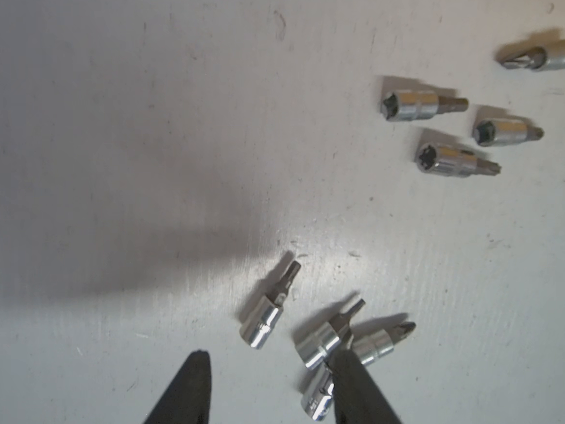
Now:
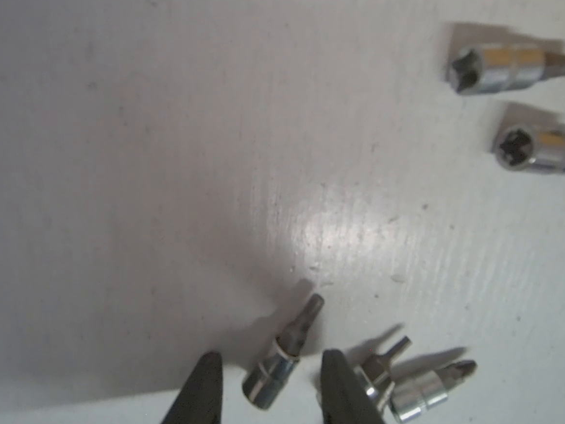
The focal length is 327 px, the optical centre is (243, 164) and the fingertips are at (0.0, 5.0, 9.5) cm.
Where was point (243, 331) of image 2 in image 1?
[241, 288]
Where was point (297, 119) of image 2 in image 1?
[282, 134]
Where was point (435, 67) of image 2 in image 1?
[372, 103]
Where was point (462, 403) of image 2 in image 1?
[409, 362]
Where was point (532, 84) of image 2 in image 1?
[433, 116]
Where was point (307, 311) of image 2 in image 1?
[289, 274]
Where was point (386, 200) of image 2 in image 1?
[344, 193]
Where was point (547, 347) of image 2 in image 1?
[470, 316]
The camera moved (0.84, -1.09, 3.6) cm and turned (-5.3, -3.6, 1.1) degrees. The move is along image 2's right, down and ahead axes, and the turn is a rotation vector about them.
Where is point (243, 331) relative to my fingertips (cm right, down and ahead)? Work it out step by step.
Match in image 1: (241, 288)
Lens distortion: small
With the camera's turn undone = (241, 288) rotated by (5.3, 3.6, -1.1) degrees = (263, 254)
Disparity in y = 254 − 331 = -77 px
Pixels from centre = 254 − 164 = 90 px
Depth = (focal length × move down − pixels from centre × move ahead) / disparity = (327 × (-1.09) − 90 × 3.6) / (-77) = (-356.43 − 324) / (-77) = -680.43 / (-77) = 8.8 cm
Right of the camera ≈ 0.0 cm
Down from the camera ≈ 4.2 cm
From the fingertips = (right, down, depth) − fingertips = (0.0, 4.2, 8.8) − (0.0, 5.0, 9.5) = (0.0, -0.8, -0.7) cm
Would the fingertips close on that exact spot? maybe
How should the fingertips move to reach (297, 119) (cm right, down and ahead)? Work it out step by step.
Match in image 1: (282, 134)
Lens distortion: small
With the camera's turn undone = (282, 134) rotated by (5.3, 3.6, -1.1) degrees = (303, 102)
Disparity in y = 102 − 119 = -17 px
Pixels from centre = 102 − 164 = -62 px
Depth = (focal length × move down − pixels from centre × move ahead) / disparity = (327 × (-1.09) − (-62) × 3.6) / (-17) = (-356.43 − (-223.2)) / (-17) = -133.23 / (-17) = 7.8 cm
Right of the camera = (x − centre x) × depth / focal length = (297 − 243) × 7.8 / 327 = 1.3 cm
Down from the camera = (y − centre y) × depth / focal length = (119 − 164) × 7.8 / 327 = -1.1 cm
From the fingertips = (right, down, depth) − fingertips = (1.3, -1.1, 7.8) − (0.0, 5.0, 9.5) = (1.3, -6.1, -1.7) cm
Would the fingertips close on that exact spot? no
